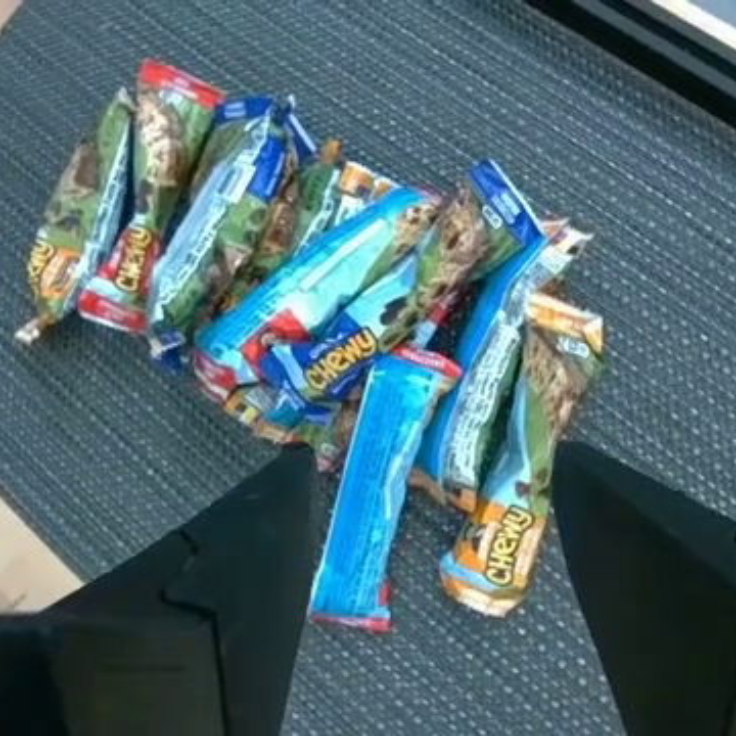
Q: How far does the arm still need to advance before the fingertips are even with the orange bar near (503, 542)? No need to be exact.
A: 0.14 m
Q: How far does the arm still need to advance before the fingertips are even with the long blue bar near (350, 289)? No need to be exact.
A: 0.18 m
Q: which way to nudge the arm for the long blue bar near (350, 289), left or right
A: Left
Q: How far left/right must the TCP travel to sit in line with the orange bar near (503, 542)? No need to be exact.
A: Right: 0.04 m
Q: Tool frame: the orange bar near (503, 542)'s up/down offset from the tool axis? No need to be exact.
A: Down: 0.11 m
